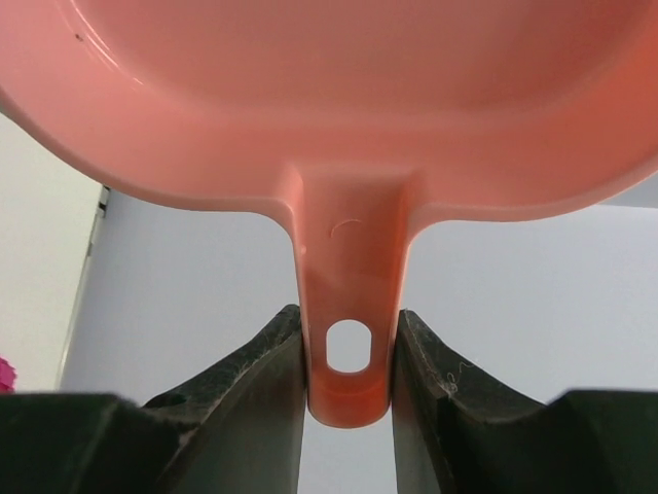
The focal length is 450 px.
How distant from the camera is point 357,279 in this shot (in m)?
0.106

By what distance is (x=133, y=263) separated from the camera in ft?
2.050

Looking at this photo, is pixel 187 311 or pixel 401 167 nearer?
pixel 401 167

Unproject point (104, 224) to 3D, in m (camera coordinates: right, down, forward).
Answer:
(-0.311, -0.031, 0.638)

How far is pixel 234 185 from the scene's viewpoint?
3.68 inches

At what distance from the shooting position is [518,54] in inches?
3.90

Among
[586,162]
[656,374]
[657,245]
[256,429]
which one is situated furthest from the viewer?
[657,245]

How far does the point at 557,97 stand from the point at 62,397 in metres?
0.110

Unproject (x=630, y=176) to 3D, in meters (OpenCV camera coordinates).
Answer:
(0.057, -0.013, 0.081)

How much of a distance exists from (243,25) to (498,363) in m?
0.529

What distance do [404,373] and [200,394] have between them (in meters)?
0.044

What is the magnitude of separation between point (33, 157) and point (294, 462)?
507 millimetres

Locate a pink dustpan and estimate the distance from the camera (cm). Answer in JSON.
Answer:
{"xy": [356, 113], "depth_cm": 10.8}

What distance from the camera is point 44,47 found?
91mm

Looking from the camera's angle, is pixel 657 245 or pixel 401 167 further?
pixel 657 245

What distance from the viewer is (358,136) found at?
105 mm

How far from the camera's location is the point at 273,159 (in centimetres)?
10.0

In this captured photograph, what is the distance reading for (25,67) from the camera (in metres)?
0.086
